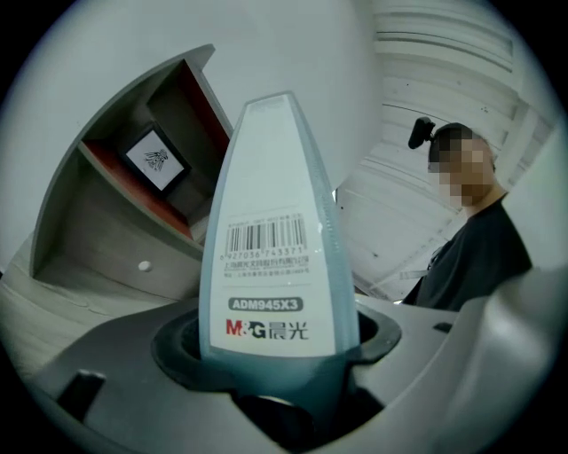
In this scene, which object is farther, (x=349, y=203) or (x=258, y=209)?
(x=349, y=203)

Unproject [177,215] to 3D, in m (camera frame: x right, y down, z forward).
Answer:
(-0.286, -0.029, 0.305)

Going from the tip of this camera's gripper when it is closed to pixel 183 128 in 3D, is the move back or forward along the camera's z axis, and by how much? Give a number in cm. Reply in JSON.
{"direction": "forward", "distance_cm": 13.1}

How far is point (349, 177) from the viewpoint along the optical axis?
6.829ft

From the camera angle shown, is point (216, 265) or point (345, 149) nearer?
point (216, 265)

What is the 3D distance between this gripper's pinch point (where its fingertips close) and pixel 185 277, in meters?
0.559

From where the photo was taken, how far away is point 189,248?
1.372 ft

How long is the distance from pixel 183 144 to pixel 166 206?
0.166 m

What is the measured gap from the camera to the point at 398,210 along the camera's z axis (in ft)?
5.632

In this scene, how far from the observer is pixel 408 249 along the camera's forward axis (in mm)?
2009

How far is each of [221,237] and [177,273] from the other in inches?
21.30

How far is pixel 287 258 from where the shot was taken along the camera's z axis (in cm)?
6.5

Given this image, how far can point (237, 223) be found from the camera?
0.077m

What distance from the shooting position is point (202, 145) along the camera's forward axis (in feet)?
0.976

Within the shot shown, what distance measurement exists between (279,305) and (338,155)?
953mm

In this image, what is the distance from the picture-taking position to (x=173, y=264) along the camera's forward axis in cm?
39.7

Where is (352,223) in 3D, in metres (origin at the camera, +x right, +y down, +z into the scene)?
(1.616, -0.068, 2.955)

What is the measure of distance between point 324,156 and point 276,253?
0.782m

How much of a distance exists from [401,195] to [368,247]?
75.90 inches

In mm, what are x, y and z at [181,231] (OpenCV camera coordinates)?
(-234, 12, 262)

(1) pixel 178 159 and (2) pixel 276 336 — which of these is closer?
(2) pixel 276 336

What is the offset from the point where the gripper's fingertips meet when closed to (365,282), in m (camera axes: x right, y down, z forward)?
(3.216, 2.170, 4.529)

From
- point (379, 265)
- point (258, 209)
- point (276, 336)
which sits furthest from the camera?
point (379, 265)

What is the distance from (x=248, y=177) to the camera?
0.089 m

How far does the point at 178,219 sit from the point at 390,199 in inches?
94.65

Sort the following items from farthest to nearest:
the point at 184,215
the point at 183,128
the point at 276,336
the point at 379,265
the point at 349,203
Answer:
the point at 379,265
the point at 349,203
the point at 184,215
the point at 183,128
the point at 276,336

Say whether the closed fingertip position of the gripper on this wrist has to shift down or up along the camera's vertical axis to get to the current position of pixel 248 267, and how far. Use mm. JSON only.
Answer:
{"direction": "up", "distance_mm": 32}
